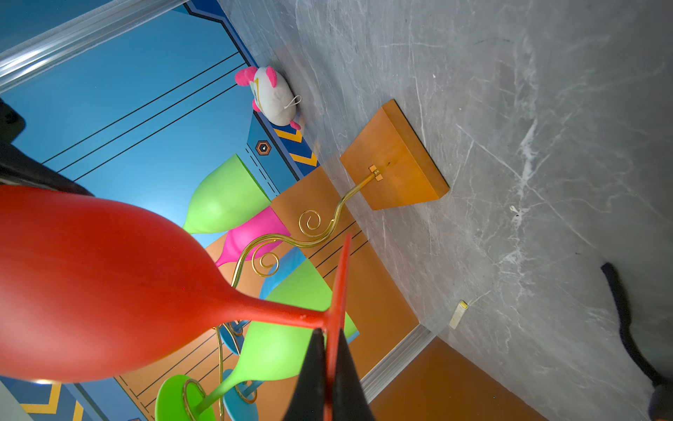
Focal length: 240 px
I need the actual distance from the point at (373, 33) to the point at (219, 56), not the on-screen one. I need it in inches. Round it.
25 inches
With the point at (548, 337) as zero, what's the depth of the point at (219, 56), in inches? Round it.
16 inches
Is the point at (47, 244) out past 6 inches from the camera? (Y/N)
N
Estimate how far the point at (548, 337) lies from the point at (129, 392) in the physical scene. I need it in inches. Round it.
36 inches
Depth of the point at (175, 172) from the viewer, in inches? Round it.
26 inches
